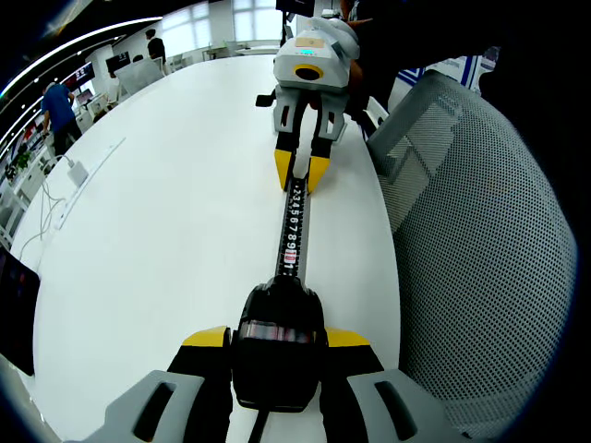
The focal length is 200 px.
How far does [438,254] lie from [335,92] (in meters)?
0.21

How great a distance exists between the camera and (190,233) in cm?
20.0

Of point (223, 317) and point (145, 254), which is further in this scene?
point (145, 254)

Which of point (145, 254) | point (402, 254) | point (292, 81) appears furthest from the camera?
point (402, 254)

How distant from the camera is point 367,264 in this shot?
18.7 cm

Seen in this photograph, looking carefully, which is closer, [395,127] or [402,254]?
[402,254]

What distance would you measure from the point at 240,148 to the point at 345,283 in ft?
0.81

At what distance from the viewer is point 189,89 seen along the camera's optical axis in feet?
1.70

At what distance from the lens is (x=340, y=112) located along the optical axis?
18.2 cm

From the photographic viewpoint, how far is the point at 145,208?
0.716 feet

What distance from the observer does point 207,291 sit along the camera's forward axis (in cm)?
16.8

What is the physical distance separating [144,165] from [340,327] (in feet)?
1.25

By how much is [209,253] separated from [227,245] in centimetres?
2.1

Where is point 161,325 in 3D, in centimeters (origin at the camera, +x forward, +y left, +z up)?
(14.5, 11.8, -8.8)

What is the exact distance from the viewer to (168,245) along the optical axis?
7.53 inches

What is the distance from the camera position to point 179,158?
10.78 inches

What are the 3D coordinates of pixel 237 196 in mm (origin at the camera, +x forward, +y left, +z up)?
(229, 57, 45)
